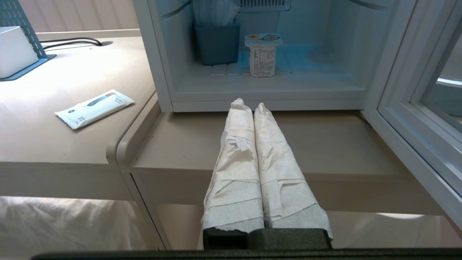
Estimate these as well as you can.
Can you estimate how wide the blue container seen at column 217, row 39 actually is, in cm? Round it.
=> Looks like 8 cm.
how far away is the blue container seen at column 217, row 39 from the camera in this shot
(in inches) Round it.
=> About 18 in.
